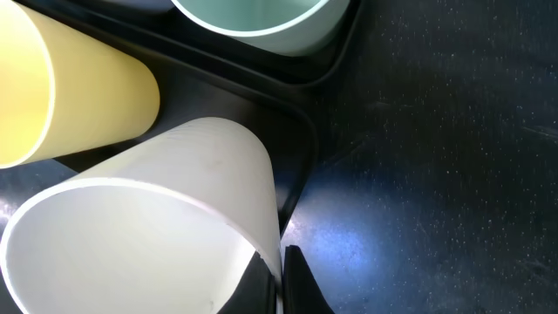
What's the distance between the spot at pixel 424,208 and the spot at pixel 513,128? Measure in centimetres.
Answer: about 5.9 centimetres
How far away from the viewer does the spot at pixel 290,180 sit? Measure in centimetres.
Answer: about 17.3 centimetres
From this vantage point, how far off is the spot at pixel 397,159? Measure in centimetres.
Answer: about 15.9 centimetres
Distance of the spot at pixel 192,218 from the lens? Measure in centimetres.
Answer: about 14.0 centimetres
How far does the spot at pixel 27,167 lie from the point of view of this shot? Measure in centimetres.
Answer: about 23.1 centimetres
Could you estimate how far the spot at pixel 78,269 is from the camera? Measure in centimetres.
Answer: about 10.5 centimetres
